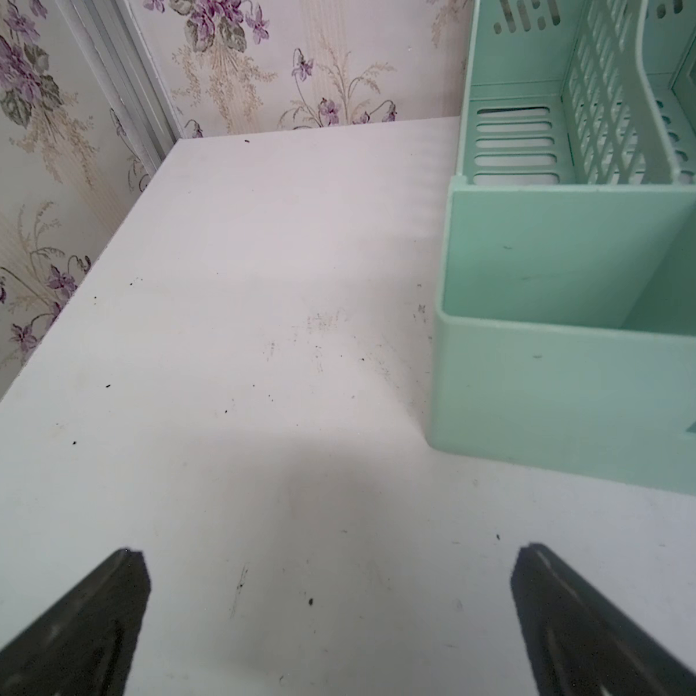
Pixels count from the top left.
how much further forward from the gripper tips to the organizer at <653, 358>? 3.2 centimeters
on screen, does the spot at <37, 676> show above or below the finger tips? below
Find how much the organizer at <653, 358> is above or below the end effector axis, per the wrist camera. up 3.6 centimeters
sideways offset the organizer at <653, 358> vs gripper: right 8.8 centimeters
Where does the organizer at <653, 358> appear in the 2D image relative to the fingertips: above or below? above
